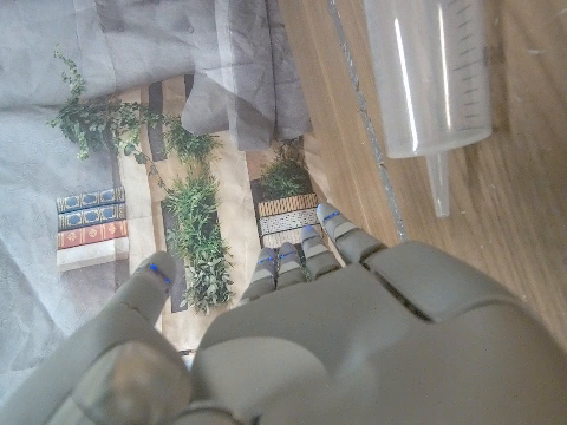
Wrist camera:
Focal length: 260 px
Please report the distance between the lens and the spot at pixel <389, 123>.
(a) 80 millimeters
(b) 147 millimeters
b
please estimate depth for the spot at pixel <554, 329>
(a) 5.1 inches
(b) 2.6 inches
a
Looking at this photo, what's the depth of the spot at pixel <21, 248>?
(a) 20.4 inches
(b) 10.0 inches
a
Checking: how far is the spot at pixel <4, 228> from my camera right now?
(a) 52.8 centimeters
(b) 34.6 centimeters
a
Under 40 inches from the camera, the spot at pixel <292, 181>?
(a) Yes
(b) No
a
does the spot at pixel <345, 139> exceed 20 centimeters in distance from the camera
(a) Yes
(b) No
a
